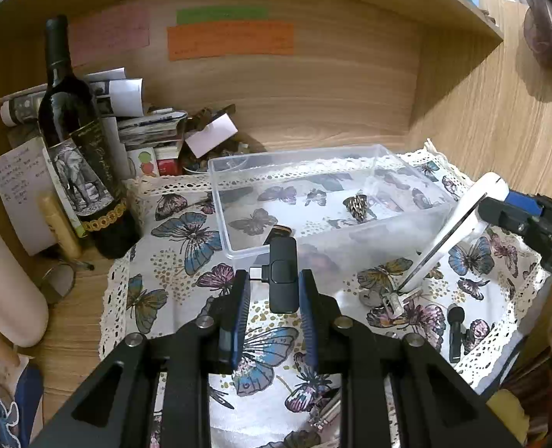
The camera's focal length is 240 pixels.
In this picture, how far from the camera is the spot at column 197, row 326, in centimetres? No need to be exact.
7 centimetres
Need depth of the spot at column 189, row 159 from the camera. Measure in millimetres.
323 millimetres
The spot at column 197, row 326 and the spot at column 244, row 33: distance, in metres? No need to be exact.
0.40 metres
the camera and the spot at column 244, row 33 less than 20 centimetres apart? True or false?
false
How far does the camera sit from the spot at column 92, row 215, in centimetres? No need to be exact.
20 centimetres
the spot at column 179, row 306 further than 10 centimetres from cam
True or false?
true
